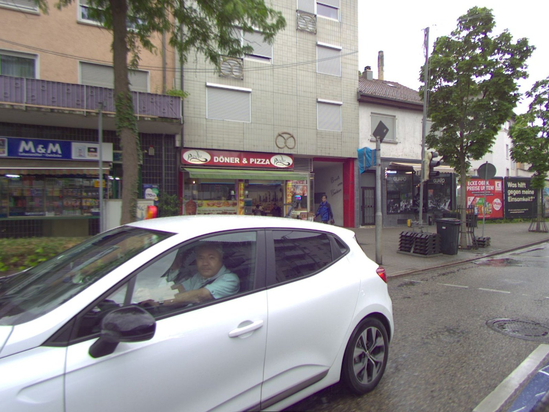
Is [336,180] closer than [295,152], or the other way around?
[295,152]

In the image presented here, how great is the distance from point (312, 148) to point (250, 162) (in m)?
3.29

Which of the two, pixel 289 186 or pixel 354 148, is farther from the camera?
pixel 354 148

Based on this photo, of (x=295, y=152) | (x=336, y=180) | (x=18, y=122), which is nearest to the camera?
(x=18, y=122)

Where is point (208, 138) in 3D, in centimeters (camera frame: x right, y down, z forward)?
(-286, -280, 1467)

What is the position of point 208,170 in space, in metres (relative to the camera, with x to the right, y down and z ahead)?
(-2.78, -1.42, 14.28)

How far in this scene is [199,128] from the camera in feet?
47.7

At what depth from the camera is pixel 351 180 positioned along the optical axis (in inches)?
721

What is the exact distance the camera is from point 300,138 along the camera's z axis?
16.5 m

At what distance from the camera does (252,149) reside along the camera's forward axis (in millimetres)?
15530

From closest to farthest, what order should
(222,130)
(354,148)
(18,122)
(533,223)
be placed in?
(18,122) → (222,130) → (354,148) → (533,223)

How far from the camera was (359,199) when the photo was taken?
18.3 meters

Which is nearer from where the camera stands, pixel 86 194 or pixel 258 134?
pixel 86 194

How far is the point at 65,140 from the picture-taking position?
12.5m

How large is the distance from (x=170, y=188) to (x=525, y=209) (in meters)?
24.1

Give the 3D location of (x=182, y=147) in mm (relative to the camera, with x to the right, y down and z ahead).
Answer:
(-3874, -2349, 14281)

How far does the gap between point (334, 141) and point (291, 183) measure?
10.3 ft

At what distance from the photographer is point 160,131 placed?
1395 cm

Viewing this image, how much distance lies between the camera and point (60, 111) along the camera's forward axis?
37.3 feet

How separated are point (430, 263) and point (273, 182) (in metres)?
13.4

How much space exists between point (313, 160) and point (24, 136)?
12.3 metres

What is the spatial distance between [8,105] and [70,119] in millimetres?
1720

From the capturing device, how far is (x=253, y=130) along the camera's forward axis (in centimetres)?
1556
